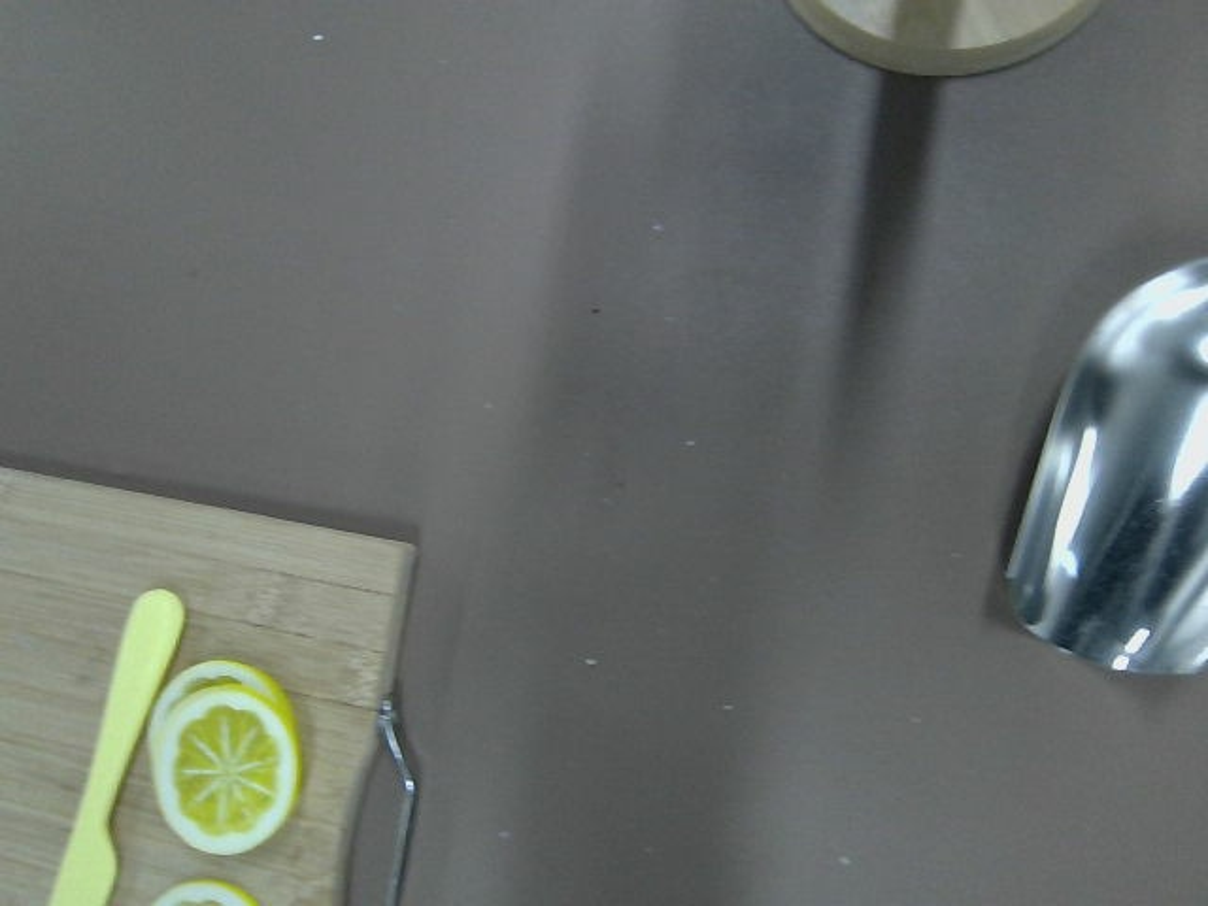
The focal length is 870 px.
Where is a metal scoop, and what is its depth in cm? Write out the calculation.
Pixel: (1108, 557)
Endpoints: (1107, 316), (1107, 667)
Size in pixels = 667 - 316 = 351 px
Physical size: about 12.3 cm
Depth = focal length * physical size / size in pixels = 870 * 12.3 / 351 = 30.5 cm
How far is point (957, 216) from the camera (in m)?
0.350
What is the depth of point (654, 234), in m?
0.367
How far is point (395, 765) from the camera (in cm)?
35.1
